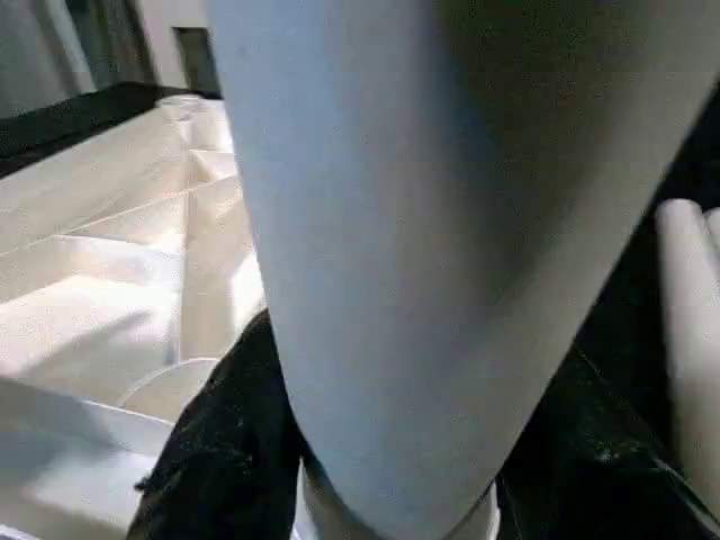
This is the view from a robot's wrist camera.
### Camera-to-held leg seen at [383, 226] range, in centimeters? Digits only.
4.5

